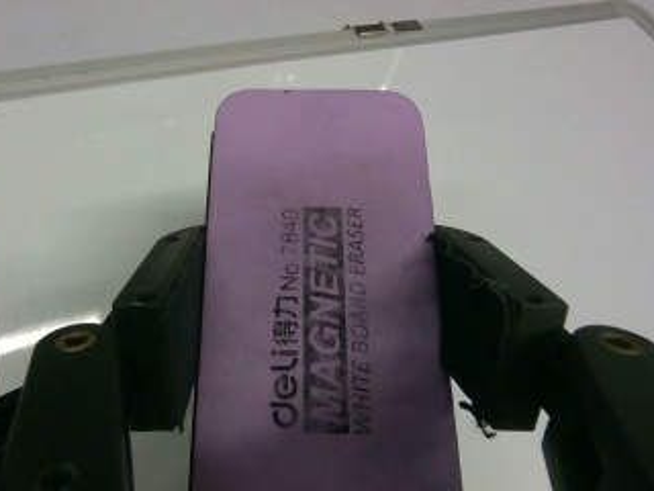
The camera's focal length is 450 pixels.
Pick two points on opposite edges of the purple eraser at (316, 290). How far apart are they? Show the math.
Real size ≈ 4.5 cm
Edge pixels: (205, 290), (436, 290)
Size in pixels = 436 - 205 = 231 px
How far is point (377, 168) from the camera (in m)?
0.10
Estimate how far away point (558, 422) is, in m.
0.06
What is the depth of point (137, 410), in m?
0.07
